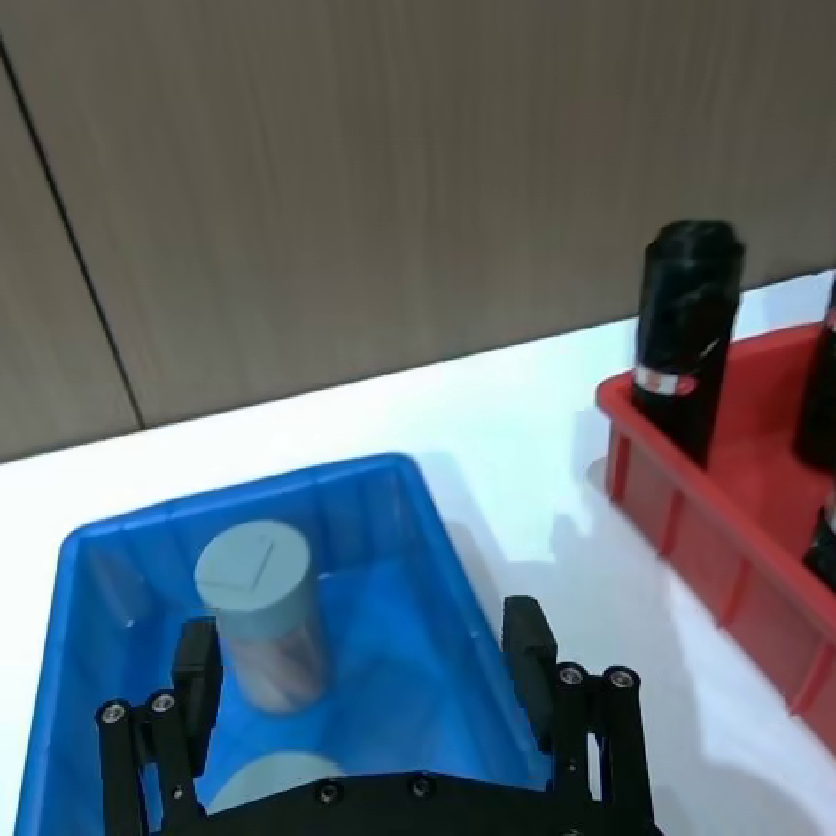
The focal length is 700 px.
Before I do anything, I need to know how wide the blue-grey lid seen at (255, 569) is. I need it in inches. 1.9 in
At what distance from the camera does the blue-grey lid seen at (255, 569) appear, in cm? 28.9 cm
